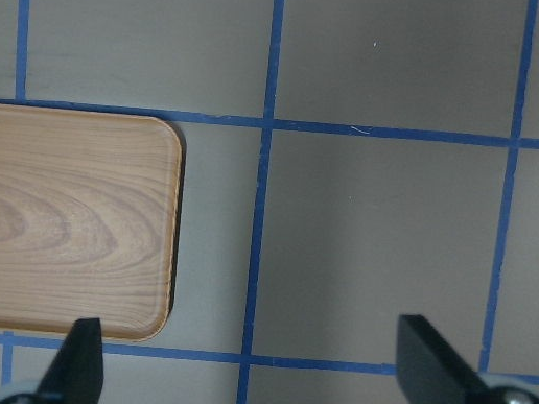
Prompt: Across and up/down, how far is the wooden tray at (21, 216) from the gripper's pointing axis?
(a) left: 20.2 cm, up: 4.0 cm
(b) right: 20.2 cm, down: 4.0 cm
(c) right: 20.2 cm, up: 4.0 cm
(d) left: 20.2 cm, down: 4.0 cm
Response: (d) left: 20.2 cm, down: 4.0 cm

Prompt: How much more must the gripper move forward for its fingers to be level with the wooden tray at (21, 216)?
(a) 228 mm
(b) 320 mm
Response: (b) 320 mm

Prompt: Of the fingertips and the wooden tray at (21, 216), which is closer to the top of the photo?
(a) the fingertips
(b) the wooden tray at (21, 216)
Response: (b) the wooden tray at (21, 216)

